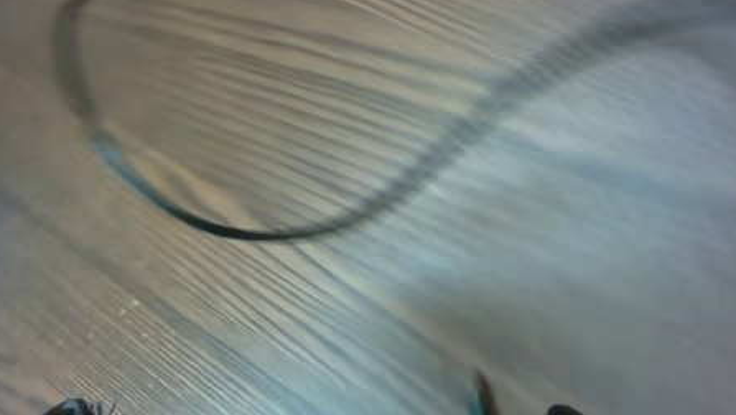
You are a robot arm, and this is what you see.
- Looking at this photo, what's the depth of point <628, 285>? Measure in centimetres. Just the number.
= 24.5
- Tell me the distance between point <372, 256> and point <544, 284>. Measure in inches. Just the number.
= 3.2
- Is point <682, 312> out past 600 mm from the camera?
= no
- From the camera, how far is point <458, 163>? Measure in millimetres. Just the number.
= 266
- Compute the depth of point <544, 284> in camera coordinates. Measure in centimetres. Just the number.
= 25.3
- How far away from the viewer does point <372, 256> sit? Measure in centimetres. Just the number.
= 27.2
